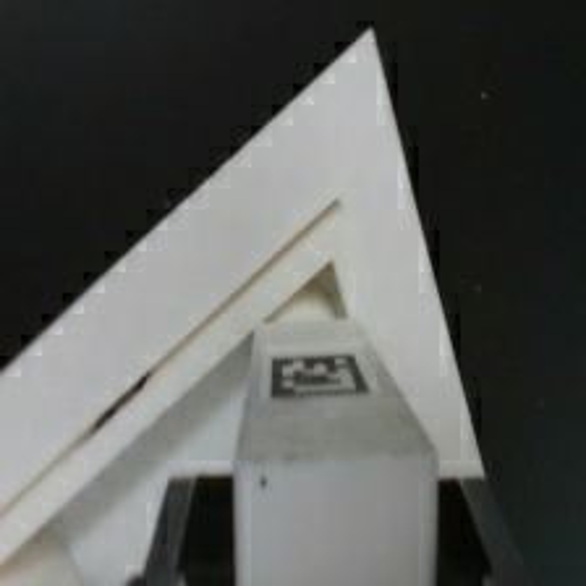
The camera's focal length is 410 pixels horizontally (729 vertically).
depth of the point at x=542, y=255:
161 millimetres
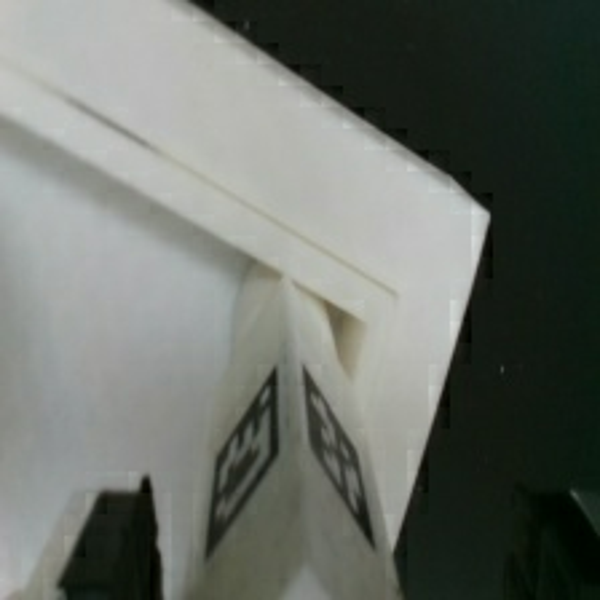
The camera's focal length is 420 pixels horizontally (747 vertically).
depth of the point at x=36, y=178:
130 millimetres
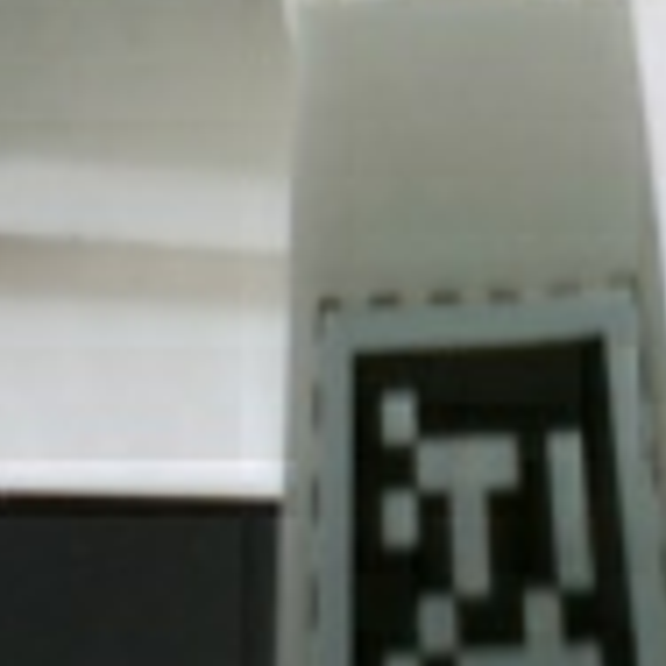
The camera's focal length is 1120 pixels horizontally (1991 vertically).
depth of the point at x=38, y=286:
146 millimetres
